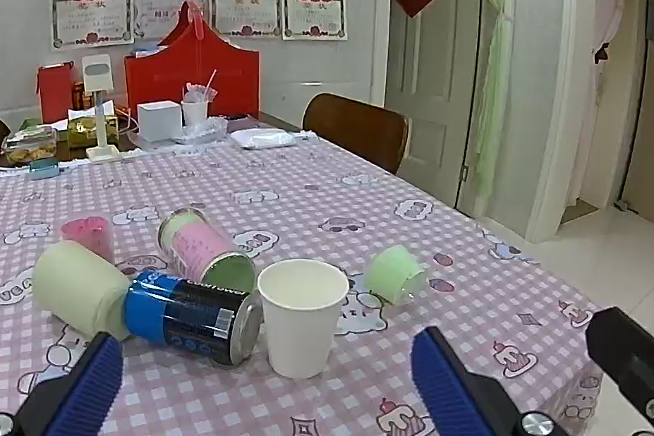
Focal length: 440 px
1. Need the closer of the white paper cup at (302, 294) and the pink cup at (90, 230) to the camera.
the white paper cup
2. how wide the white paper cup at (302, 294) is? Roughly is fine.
0.06 m wide.
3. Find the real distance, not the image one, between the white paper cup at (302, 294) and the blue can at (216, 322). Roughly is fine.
~0.08 m
